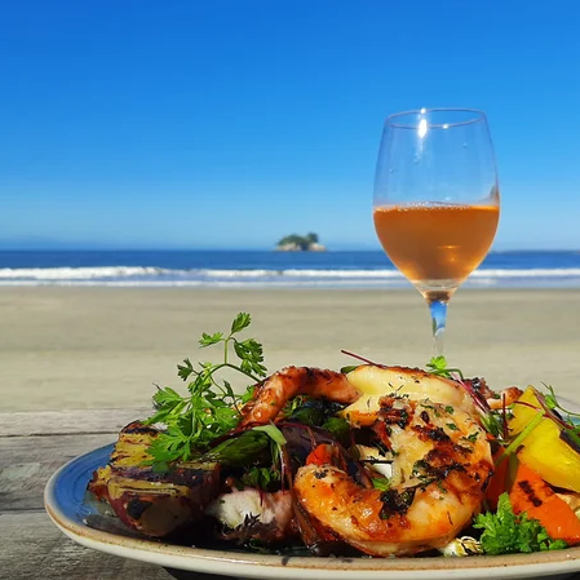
In the real world, how wide is the grilled shrimp @ 415,481? Measure in cm.
Answer: 7.1cm
In the real world, how wide is the grilled vegetable @ 153,486? Measure in cm.
Answer: 4.2cm
In the real world, how wide is the wine glass @ 435,202? Measure in cm.
Answer: 7.2cm
distance camera the seafood dish @ 367,459
Measure in cm.
Answer: 48.3cm
